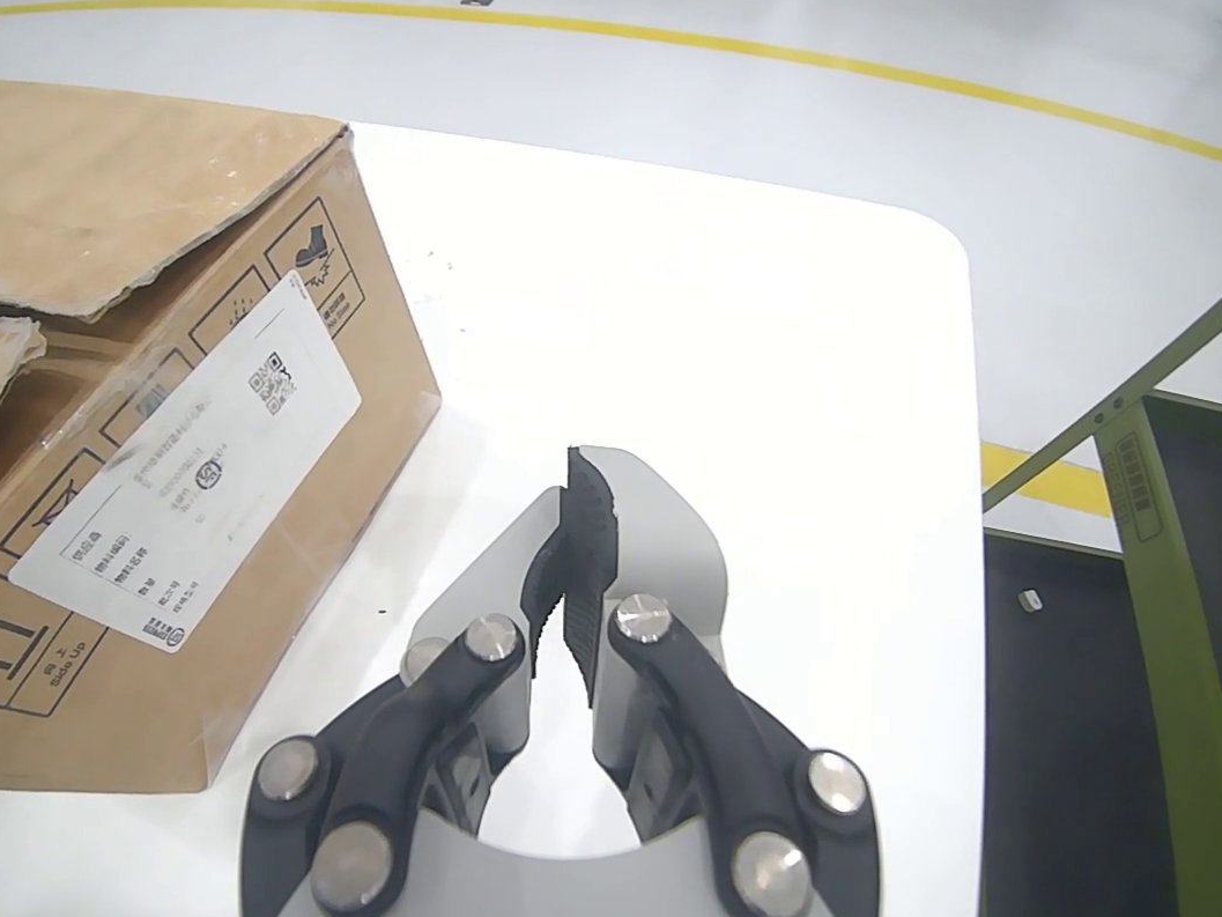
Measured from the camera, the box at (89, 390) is 147 millimeters away.
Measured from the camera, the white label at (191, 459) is 182 millimeters away.
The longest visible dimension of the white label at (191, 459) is 125 millimeters.
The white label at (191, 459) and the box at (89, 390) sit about 39 millimeters from each other.
